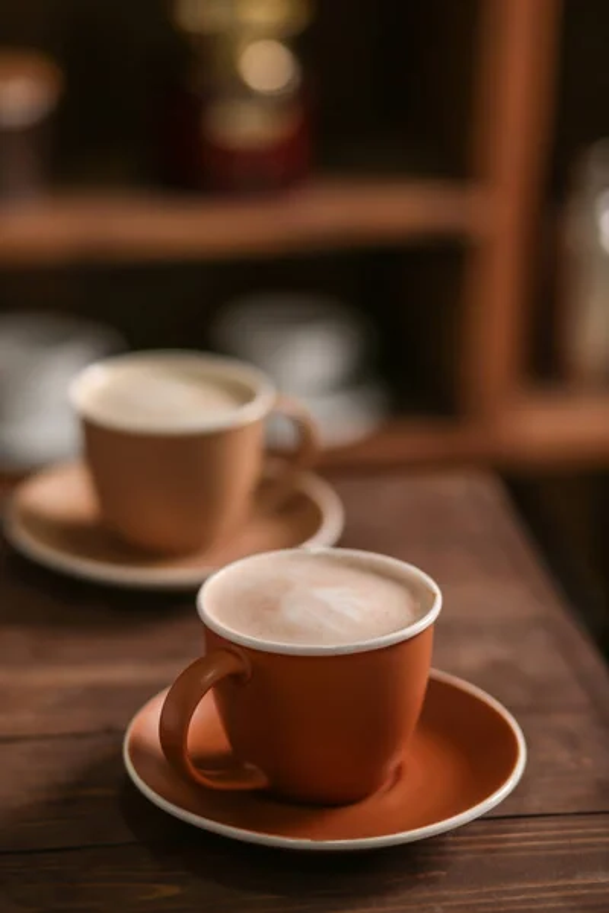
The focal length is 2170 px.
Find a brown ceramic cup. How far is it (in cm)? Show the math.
Position in the image: (306, 699)
Endpoints: (163, 744), (428, 662)
Size in pixels = √((428 − 163)² + (744 − 662)²) = 277 px
Actual size ≈ 10.0 cm
Distance from the camera = focal length × actual size / size in pixels = 2170 × 10.0 / 277 = 78.3 cm
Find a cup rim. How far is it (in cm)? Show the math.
Position in the image: (337, 647)
Endpoints: (197, 610), (440, 598)
Size in pixels = √((440 − 197)² + (610 − 598)²) = 243 px
Actual size ≈ 8.8 cm
Distance from the camera = focal length × actual size / size in pixels = 2170 × 8.8 / 243 = 78.6 cm
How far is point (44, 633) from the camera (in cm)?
97.0
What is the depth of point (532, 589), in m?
1.026
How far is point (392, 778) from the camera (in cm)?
81.3
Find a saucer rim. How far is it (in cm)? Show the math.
Position in the image: (347, 842)
Endpoints: (156, 805), (524, 769)
Size in pixels = √((524 − 156)² + (805 − 769)²) = 370 px
Actual size ≈ 13.1 cm
Distance from the camera = focal length × actual size / size in pixels = 2170 × 13.1 / 370 = 76.8 cm
